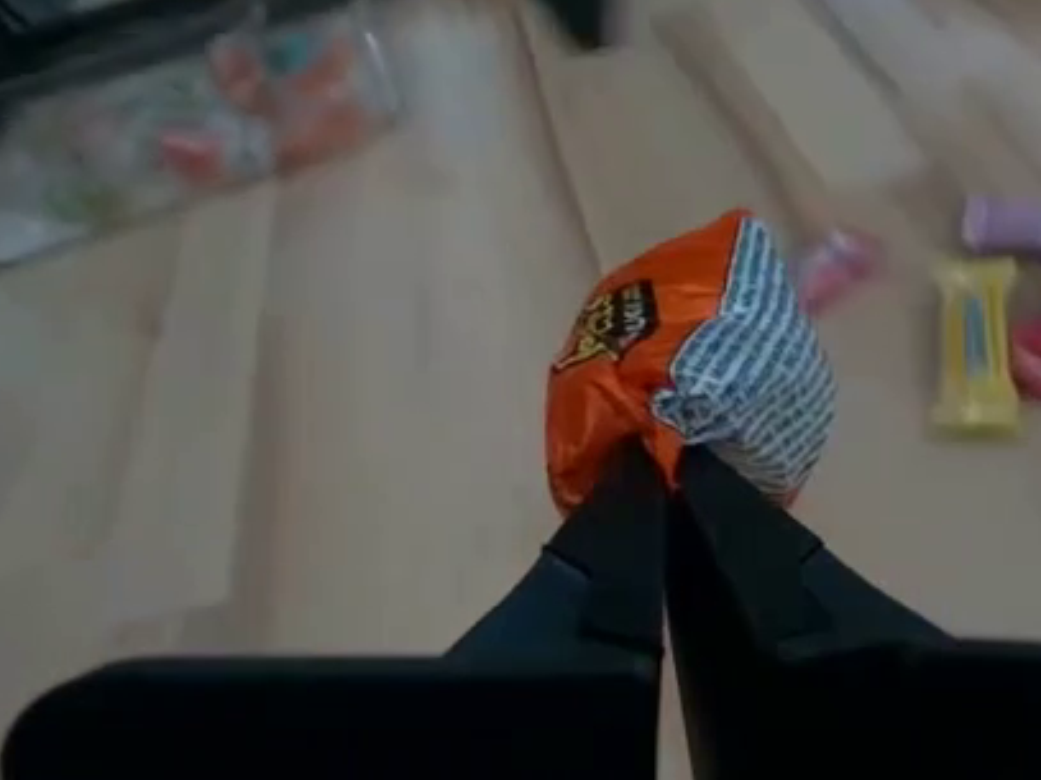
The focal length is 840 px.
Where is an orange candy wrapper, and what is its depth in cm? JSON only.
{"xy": [686, 369], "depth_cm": 10.4}
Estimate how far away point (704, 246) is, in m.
0.13
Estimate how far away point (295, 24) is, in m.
0.48
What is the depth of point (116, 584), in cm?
26.5
